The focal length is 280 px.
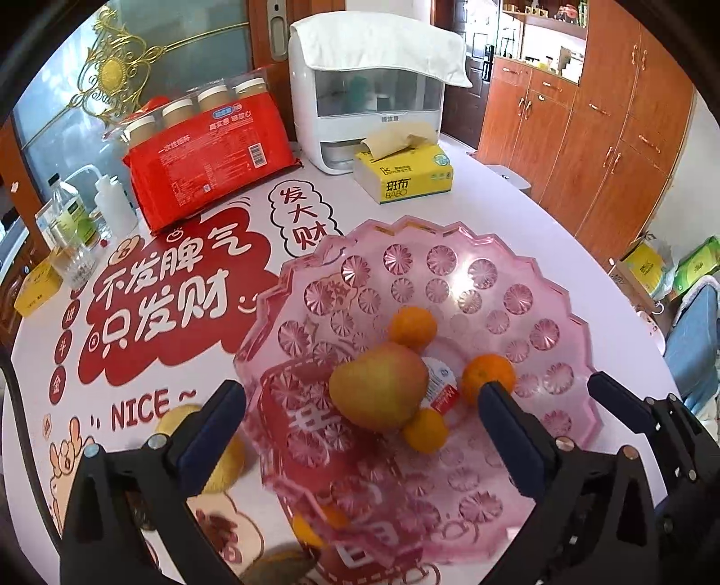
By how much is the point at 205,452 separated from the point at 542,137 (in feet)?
6.604

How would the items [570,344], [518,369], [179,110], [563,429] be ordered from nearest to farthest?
[563,429] < [570,344] < [518,369] < [179,110]

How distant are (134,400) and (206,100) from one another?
1.458ft

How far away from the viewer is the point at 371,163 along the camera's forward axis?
0.373m

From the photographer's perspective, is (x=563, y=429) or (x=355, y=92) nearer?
(x=563, y=429)

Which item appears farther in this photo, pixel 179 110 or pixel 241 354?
pixel 179 110

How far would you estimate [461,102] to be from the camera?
2.169 m

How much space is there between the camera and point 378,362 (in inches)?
6.76

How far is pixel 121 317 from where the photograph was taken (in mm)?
271

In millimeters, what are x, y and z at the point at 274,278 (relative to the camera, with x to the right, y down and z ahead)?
(-95, -31, 305)

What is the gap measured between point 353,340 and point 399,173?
25.4 centimetres

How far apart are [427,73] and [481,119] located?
2555mm

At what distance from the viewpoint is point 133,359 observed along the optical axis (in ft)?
0.778

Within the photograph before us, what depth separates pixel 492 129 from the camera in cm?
154.9

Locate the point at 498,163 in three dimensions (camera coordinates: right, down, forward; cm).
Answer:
(103.5, -104.7, 166.3)

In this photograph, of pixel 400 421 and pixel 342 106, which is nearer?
pixel 400 421

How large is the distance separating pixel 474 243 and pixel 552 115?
5.696 feet

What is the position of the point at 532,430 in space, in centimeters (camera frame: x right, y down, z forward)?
(5.7, 4.1, 7.1)

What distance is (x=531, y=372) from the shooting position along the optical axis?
202 mm

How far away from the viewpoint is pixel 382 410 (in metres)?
0.160

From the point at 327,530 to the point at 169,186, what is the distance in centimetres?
46.4

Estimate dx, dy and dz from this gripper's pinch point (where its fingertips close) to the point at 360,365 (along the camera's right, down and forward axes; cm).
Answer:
(0.2, 0.4, 4.3)

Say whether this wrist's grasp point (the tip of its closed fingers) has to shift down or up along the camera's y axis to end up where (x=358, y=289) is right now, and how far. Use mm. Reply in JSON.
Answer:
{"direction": "up", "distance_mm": 49}

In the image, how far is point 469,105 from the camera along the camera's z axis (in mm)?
2106

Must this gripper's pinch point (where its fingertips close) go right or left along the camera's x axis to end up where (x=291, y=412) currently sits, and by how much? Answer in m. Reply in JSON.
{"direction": "left", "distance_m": 0.044}

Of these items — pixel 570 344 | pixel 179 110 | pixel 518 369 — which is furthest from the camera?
pixel 179 110

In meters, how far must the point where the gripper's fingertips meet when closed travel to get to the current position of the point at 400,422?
0.059
